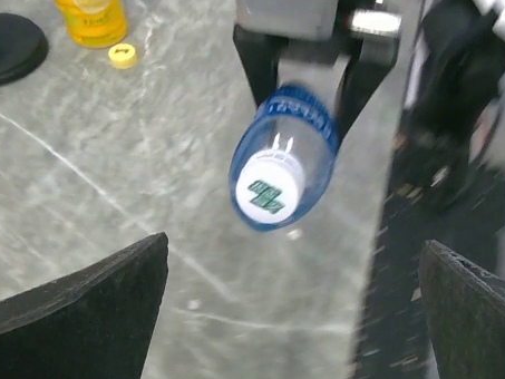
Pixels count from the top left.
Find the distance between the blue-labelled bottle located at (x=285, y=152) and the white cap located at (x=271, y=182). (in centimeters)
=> 2.2 centimeters
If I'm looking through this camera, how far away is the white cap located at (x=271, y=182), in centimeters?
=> 19.4 centimeters
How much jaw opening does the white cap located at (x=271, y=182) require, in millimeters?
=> 29 millimeters
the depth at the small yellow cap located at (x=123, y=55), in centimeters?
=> 49.7 centimeters
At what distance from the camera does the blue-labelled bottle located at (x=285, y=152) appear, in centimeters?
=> 20.8 centimeters
